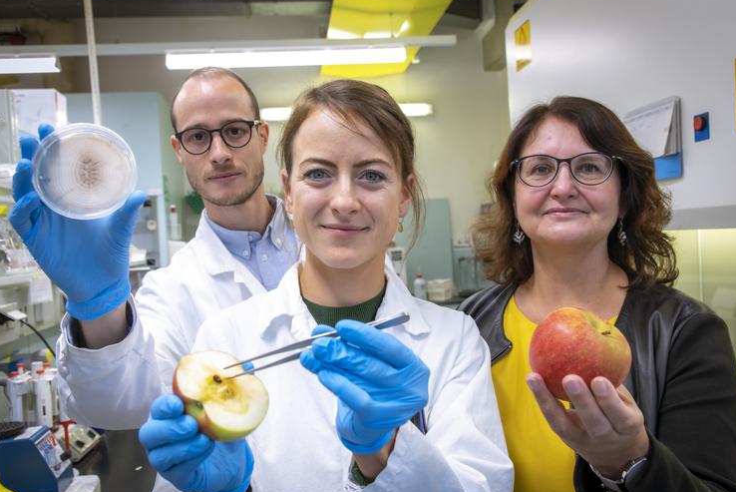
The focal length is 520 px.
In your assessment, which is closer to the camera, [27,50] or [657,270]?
[657,270]

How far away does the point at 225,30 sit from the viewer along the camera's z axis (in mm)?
6136

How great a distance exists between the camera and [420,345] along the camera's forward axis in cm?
114

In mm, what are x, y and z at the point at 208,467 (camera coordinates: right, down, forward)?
(-256, 356, 822)

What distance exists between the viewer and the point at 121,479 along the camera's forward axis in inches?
69.8

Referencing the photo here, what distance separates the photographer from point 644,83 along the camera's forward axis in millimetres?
1996

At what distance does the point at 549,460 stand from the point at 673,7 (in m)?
1.61

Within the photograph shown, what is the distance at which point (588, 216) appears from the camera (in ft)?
4.20

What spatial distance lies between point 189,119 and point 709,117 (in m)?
1.69

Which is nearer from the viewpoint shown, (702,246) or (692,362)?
(692,362)

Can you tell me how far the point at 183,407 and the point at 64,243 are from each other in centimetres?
44

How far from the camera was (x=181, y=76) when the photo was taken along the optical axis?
19.7 feet

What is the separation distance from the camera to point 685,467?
1022 mm

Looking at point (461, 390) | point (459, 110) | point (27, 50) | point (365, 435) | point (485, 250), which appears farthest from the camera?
point (459, 110)

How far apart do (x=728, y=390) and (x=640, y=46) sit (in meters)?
1.44

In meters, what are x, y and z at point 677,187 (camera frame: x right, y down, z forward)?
(1.14, -0.22, 1.90)

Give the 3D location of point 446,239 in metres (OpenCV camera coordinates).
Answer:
(0.95, -0.08, 6.24)

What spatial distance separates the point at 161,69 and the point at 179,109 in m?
5.02

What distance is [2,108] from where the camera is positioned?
2.43 m

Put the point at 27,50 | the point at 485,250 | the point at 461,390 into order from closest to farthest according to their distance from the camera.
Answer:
the point at 461,390
the point at 485,250
the point at 27,50

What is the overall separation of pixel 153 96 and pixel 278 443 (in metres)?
4.86

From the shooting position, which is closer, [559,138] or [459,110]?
[559,138]

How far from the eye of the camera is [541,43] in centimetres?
261
